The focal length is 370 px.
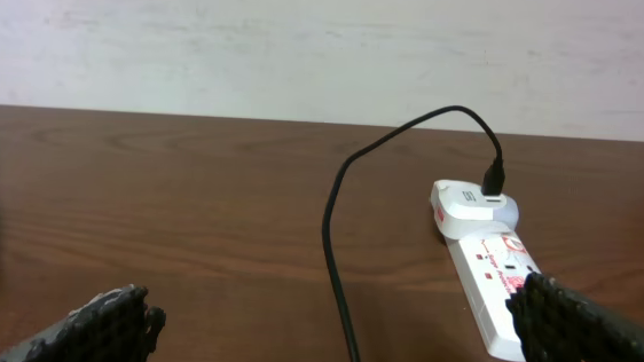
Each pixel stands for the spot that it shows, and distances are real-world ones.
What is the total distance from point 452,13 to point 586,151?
29.5 cm

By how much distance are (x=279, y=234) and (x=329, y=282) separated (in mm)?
79

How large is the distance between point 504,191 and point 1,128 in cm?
71.9

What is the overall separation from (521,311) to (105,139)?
58.0 centimetres

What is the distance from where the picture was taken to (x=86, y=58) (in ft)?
1.888

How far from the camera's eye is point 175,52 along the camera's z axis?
565 millimetres

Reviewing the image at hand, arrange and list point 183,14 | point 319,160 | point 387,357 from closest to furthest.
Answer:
point 387,357
point 319,160
point 183,14

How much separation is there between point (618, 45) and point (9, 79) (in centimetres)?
94.4

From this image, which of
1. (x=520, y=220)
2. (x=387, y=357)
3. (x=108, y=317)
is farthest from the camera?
(x=520, y=220)

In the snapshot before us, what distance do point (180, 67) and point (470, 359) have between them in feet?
1.786

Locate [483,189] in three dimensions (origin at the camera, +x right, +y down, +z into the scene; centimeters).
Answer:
(16.8, 0.9, 38.7)

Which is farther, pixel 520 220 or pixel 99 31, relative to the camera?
pixel 99 31

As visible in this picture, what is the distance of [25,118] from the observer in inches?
22.87

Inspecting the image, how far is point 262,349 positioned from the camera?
0.862ft

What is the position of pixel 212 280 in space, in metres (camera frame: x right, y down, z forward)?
(-0.093, 0.085, 0.317)

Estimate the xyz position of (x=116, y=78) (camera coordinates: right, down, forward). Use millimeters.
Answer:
(-329, -164, 589)

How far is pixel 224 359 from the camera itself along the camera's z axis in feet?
0.839

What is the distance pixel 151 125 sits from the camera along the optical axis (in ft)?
1.898

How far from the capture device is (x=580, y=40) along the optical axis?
0.534 meters

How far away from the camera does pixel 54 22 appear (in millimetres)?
550

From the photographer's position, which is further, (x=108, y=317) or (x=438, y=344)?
(x=438, y=344)

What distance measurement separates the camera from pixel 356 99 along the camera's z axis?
592mm

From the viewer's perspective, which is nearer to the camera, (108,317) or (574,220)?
(108,317)
